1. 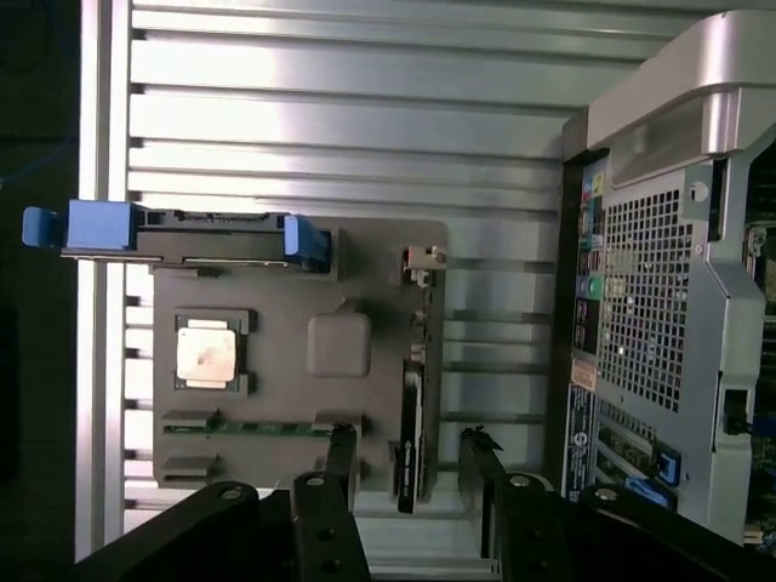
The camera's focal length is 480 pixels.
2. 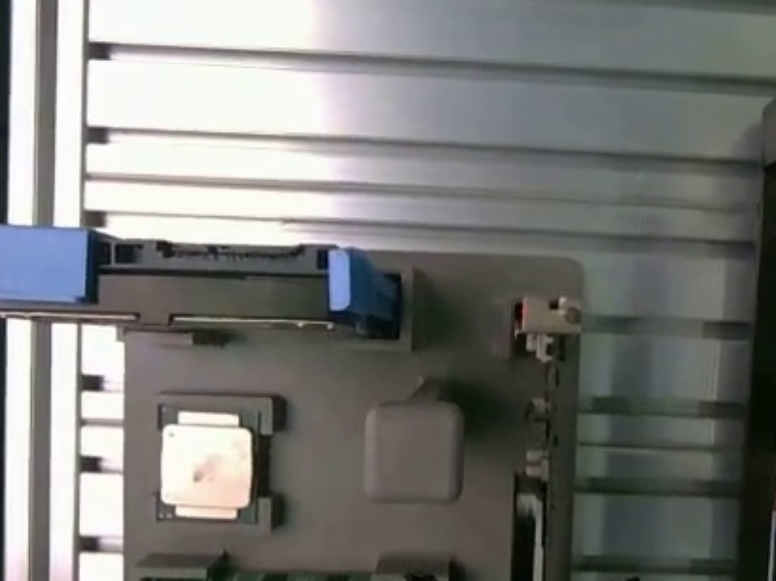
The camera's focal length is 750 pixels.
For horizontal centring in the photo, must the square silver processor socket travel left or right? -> Right.
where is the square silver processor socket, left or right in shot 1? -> Left.
